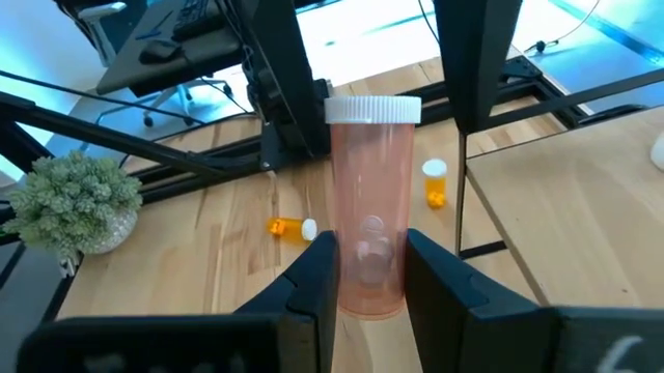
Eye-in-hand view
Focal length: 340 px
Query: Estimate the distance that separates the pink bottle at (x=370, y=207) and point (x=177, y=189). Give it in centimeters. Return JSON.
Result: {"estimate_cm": 52.4}
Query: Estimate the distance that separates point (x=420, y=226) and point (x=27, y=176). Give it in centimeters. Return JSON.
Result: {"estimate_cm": 49.9}
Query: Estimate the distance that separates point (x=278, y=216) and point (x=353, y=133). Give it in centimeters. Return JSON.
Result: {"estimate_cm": 39.0}
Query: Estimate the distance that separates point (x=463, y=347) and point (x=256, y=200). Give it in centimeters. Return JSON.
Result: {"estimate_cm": 45.9}
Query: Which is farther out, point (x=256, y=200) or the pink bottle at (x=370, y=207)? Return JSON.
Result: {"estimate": "point (x=256, y=200)"}
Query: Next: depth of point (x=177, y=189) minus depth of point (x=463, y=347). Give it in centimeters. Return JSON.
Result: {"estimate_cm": 48.1}
